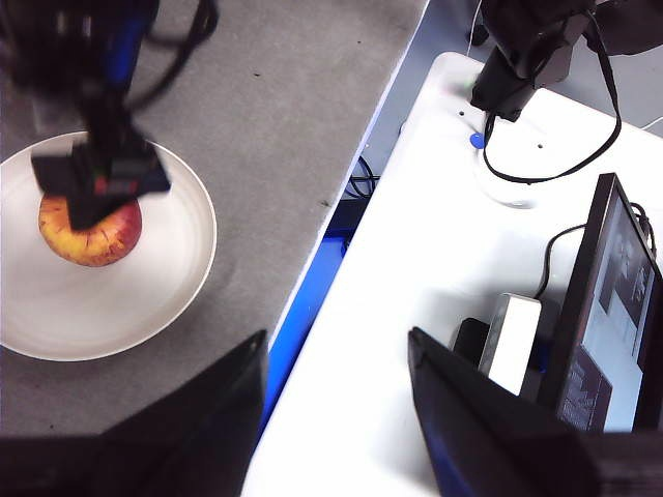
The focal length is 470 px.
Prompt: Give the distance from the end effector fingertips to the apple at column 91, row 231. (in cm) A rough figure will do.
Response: That's about 29 cm.

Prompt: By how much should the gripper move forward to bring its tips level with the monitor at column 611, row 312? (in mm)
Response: About 187 mm along the axis.

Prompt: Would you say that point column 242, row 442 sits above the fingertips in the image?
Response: No.

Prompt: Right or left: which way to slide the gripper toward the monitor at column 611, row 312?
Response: Right, no doubt.

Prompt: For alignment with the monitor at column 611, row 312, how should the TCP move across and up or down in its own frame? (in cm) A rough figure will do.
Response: You'd move 19 cm to the right and 9 cm down.

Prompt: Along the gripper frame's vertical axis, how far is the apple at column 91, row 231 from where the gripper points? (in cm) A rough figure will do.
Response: The TCP, moving up or down in the tool frame to center on the apple at column 91, row 231, needs to go 4 cm down.

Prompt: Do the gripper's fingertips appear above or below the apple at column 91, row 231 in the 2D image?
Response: In the 2D image, the gripper's fingertips are below the apple at column 91, row 231.

